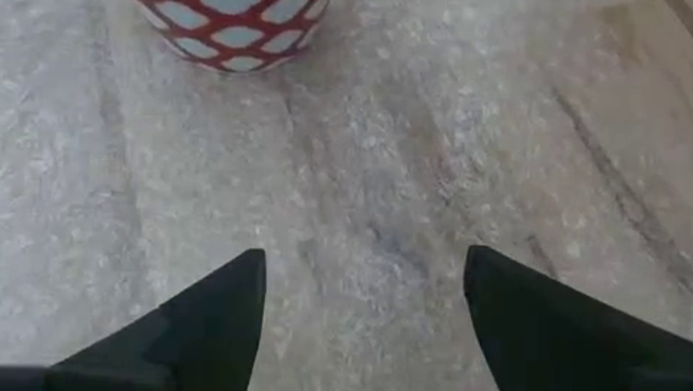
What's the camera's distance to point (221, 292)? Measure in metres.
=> Seen from the camera, point (221, 292) lies at a depth of 0.078 m.
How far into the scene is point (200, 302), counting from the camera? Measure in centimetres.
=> The camera sees point (200, 302) at a depth of 7.4 cm.
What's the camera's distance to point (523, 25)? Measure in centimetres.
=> Point (523, 25) is at a depth of 18.8 cm.
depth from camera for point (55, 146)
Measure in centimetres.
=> Point (55, 146) lies at roughly 14.6 cm from the camera.
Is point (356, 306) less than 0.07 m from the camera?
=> Nope.
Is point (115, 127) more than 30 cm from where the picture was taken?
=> Nope.
